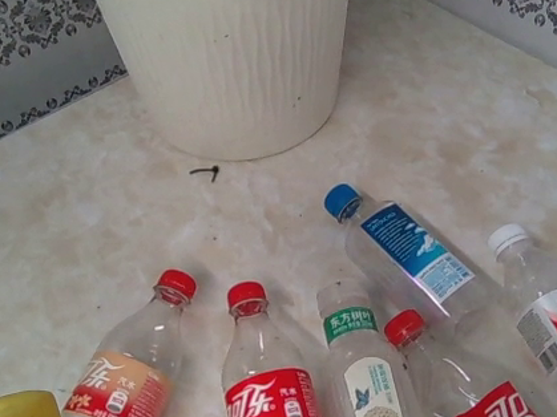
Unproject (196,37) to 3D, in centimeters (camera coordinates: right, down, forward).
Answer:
(-6.5, -13.5, 41.9)

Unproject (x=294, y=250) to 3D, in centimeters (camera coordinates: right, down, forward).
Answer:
(1.5, 3.8, 47.9)

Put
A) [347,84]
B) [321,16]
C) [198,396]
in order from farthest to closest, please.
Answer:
1. [347,84]
2. [321,16]
3. [198,396]

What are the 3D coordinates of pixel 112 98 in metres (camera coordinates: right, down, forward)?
(-0.194, -0.128, 0.625)

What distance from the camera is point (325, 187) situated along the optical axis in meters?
0.522

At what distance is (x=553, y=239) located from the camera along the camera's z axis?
46.8cm

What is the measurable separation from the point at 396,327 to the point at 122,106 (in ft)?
1.346

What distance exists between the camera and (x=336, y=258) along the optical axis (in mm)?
471

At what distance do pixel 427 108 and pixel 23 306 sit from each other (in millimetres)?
454

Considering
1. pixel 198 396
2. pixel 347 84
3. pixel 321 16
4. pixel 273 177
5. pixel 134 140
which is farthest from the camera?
pixel 347 84

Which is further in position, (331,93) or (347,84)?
(347,84)

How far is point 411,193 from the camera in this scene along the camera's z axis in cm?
51.2

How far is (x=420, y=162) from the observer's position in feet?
1.754

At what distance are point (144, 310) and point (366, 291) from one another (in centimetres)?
18.3

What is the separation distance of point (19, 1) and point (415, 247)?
19.83 inches

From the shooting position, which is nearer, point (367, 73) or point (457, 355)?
point (457, 355)

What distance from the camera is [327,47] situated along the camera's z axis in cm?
49.3

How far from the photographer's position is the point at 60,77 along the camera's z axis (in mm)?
673

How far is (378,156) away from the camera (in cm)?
54.5

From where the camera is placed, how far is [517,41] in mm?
644

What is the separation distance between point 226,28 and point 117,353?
255 mm

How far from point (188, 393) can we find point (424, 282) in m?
0.201

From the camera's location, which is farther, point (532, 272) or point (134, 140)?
point (134, 140)
